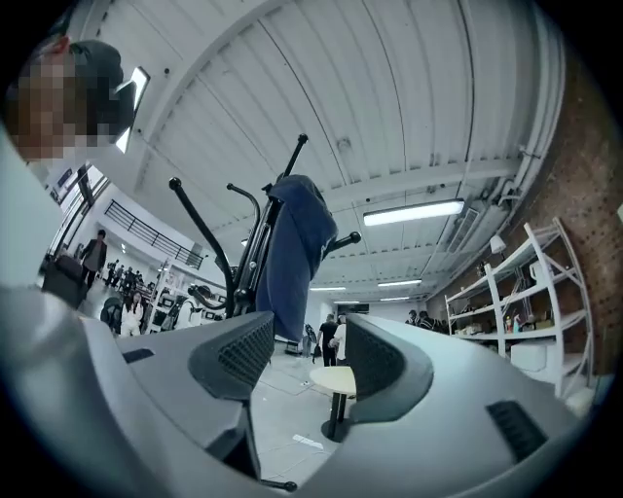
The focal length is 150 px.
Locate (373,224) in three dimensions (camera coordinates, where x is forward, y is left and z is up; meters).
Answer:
(1.700, -0.782, 0.259)

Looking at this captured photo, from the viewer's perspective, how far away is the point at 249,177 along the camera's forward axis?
175.5cm

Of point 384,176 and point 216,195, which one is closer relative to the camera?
point 384,176

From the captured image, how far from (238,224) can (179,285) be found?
165.5 centimetres

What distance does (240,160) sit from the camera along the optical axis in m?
1.544

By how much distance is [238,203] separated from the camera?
2217mm

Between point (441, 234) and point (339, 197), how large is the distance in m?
2.174

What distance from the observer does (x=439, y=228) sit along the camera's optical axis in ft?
6.784

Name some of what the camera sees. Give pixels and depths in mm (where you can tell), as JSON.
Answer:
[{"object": "rack", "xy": [240, 267], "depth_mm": 257}, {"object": "cap", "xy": [297, 247]}]

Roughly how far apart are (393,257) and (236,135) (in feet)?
11.571

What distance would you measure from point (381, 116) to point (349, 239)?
4.781 feet

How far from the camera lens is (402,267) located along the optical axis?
141.57 inches

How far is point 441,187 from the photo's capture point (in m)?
1.424

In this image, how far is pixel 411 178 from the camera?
4.397ft

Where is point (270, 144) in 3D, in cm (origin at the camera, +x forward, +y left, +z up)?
(136.0, 41.2, 107.3)

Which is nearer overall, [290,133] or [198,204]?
[290,133]

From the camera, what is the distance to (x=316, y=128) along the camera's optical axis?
118.3cm

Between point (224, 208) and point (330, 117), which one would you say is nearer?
point (330, 117)
